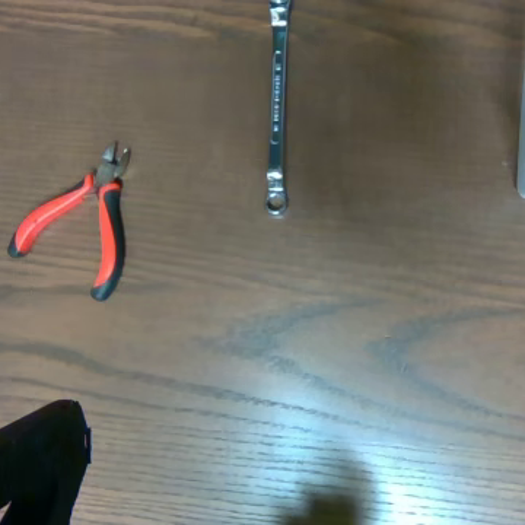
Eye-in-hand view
> Copying the photo's arrangement of the pliers at column 99, row 183 and the silver wrench at column 277, row 199 onto a shelf, which side would the silver wrench at column 277, row 199 occupy, left or right?
right
> Splitting the image with a vertical line between the pliers at column 99, row 183 and the silver wrench at column 277, row 199, is the silver wrench at column 277, row 199 in the left or right part?
right
